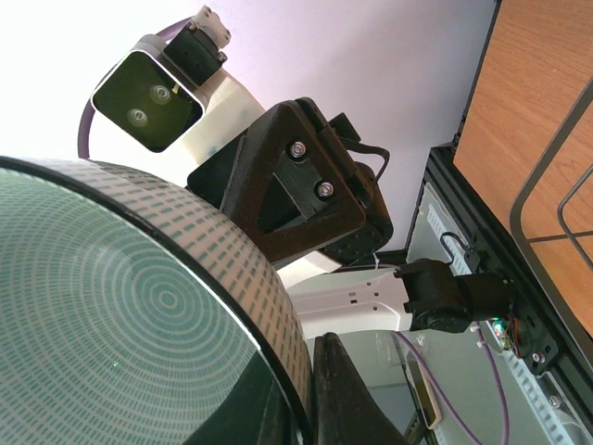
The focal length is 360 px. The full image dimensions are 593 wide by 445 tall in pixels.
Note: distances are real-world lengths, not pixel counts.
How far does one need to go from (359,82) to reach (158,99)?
48.4 centimetres

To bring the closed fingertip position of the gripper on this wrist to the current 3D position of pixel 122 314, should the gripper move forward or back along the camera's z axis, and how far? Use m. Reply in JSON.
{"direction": "forward", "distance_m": 0.031}

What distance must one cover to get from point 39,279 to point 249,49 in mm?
512

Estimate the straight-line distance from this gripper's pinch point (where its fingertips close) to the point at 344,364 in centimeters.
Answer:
2.5

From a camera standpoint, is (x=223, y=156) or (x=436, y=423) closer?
(x=223, y=156)

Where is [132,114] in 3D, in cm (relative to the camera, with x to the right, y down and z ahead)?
(-7.9, -5.1, 17.4)

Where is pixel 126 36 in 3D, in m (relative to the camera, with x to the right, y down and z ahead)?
(-0.238, -0.258, 0.503)

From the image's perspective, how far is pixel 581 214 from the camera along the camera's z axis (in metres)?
0.363

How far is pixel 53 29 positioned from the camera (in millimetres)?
489

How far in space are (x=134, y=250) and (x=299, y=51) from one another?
20.38 inches

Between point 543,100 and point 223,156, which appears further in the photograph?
point 543,100

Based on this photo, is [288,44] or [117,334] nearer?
[117,334]

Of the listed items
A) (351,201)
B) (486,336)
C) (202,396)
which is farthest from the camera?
(486,336)

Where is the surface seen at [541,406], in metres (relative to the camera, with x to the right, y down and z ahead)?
(0.299, 0.226, 0.437)

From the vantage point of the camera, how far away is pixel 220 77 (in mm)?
184

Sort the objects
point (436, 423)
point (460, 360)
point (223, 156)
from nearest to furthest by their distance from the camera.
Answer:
point (223, 156)
point (460, 360)
point (436, 423)

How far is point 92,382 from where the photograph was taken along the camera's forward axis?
125 millimetres

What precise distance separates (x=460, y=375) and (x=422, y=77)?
1.692ft

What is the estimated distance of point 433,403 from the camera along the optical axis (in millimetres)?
738

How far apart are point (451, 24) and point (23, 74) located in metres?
0.639

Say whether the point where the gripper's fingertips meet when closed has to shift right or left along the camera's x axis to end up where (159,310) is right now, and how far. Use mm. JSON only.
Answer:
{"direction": "left", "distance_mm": 49}

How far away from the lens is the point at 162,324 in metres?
0.128

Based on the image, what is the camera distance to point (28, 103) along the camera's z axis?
550 mm

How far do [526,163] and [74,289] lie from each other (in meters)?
0.482

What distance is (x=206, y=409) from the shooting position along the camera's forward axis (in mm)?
123

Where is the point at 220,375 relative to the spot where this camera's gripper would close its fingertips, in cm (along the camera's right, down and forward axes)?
(-2.7, 2.0, 2.6)

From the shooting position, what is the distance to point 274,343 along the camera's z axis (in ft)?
0.221
